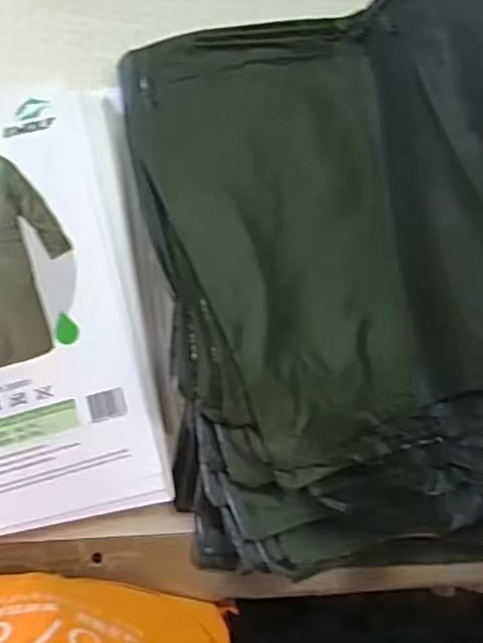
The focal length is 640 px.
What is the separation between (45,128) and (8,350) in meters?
0.158

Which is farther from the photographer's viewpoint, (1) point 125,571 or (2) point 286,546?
(1) point 125,571

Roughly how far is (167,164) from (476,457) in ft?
0.989

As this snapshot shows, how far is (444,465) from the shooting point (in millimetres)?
474

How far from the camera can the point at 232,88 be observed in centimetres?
46.6

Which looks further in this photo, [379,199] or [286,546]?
[379,199]

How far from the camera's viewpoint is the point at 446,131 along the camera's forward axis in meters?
0.439

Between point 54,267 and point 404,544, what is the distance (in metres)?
0.330

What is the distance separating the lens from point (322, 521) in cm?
43.3

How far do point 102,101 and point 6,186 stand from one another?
9.2 centimetres

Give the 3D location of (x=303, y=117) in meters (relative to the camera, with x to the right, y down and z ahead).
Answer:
(0.044, -0.152, 0.475)

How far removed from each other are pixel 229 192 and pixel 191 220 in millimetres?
35

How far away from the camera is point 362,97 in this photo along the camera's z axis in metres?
0.484

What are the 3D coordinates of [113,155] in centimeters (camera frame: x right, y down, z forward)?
(-9.2, -11.9, 44.9)

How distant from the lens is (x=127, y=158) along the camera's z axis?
1.480 ft

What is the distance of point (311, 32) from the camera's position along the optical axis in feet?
1.595

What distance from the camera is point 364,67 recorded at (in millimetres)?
486

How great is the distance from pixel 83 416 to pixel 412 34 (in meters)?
0.345

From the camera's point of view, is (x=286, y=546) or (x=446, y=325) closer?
(x=286, y=546)

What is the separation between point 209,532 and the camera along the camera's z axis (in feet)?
1.531

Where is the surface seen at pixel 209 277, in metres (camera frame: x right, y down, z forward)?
(-0.024, -0.030, 0.437)
